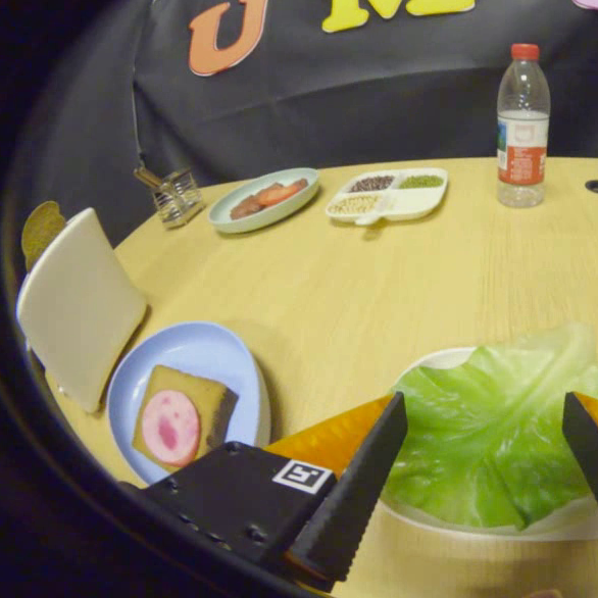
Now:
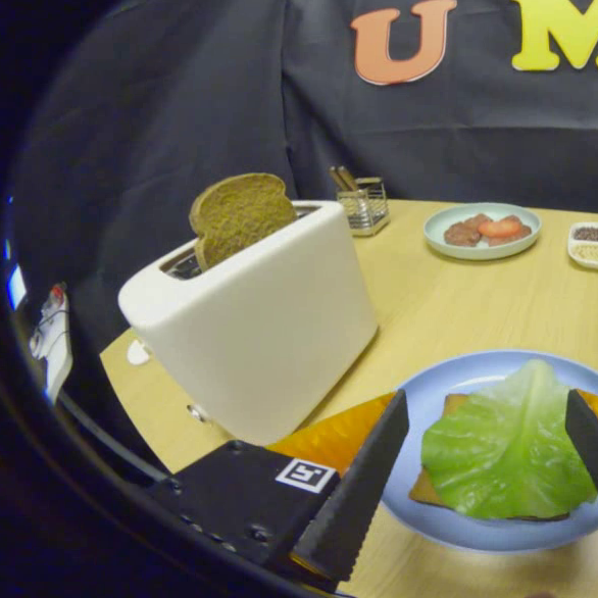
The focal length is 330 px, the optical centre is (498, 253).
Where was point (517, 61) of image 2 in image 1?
[328, 24]
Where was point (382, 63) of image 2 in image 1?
[210, 55]
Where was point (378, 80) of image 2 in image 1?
[206, 71]
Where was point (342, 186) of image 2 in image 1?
[149, 184]
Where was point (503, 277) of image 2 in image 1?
[261, 245]
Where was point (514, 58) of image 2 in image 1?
[325, 22]
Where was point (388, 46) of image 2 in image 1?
[216, 37]
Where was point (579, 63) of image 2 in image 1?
[388, 13]
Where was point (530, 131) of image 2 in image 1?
[337, 89]
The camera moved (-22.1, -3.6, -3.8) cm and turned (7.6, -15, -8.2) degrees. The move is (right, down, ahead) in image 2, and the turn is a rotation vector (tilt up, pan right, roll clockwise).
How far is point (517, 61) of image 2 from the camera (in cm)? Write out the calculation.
Match in image 1: (328, 24)
Lens distortion: too large to triangulate
Estimated depth ≈ 69.8 cm
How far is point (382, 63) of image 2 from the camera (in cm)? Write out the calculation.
Match in image 1: (210, 55)
Lens distortion: too large to triangulate
Estimated depth ≈ 75.1 cm
